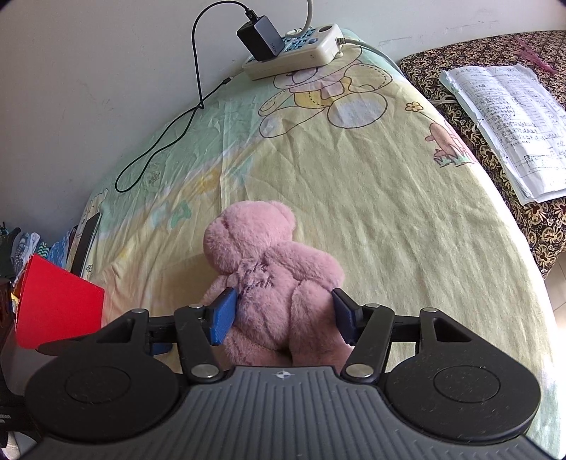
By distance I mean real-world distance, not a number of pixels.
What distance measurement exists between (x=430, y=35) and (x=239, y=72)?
1.415 ft

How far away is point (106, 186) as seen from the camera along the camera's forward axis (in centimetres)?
54.6

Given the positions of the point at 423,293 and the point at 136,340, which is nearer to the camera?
the point at 136,340

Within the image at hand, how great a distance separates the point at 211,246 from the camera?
0.154m

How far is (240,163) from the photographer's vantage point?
29.0 centimetres

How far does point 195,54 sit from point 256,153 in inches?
12.35

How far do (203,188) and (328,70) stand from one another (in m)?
0.227

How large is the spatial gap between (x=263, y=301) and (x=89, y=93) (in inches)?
24.03

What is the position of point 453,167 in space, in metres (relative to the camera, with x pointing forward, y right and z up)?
(0.166, 0.127, 0.047)

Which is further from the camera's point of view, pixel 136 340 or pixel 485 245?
pixel 485 245

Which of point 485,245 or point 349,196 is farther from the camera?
point 349,196

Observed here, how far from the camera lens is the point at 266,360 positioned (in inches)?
4.91

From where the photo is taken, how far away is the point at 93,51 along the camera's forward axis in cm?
33.4

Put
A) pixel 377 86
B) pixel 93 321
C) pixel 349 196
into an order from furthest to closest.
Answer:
1. pixel 93 321
2. pixel 377 86
3. pixel 349 196

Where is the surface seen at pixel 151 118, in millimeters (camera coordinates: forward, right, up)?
(503, -301, 251)

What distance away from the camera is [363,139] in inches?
8.71

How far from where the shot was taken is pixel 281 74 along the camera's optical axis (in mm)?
365

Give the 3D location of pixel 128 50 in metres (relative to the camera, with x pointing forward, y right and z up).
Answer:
(0.363, -0.308, 0.354)

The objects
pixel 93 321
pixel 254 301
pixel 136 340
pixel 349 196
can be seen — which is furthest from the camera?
pixel 93 321

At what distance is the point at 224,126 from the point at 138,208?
19.0cm

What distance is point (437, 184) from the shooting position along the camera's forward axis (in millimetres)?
167

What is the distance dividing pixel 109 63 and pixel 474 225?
633 millimetres

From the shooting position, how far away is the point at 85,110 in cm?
43.6
